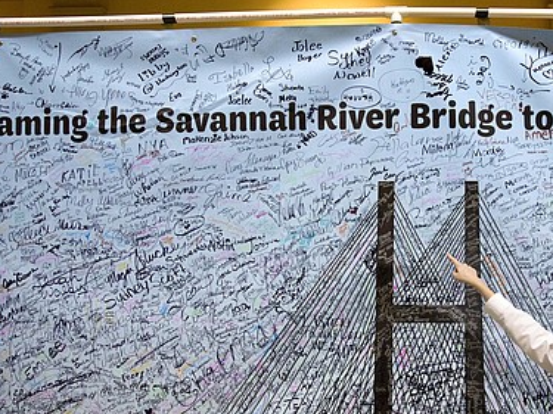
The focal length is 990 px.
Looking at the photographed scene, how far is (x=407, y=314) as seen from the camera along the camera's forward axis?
113 inches

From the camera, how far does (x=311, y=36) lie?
301 cm

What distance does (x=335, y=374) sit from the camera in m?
2.87

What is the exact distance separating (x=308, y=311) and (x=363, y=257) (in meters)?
0.23

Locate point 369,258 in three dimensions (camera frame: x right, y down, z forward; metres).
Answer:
(0.27, 0.15, 2.90)

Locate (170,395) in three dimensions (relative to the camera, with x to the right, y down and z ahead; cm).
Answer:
(-31, 55, 292)

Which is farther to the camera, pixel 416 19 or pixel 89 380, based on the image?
pixel 416 19

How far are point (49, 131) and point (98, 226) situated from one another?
0.32 meters

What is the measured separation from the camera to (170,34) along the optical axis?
307 centimetres

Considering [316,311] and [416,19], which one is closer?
[316,311]

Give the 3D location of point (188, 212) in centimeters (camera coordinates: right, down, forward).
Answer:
(-26, 2, 298)

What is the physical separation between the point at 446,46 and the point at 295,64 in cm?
45

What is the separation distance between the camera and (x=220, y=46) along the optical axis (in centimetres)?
304

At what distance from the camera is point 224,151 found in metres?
2.99

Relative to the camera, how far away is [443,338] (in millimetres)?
2854

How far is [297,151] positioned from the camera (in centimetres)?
296

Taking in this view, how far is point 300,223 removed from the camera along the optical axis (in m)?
2.93

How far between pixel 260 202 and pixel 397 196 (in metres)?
0.40

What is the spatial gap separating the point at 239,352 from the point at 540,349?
874mm

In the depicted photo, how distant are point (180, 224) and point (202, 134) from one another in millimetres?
275
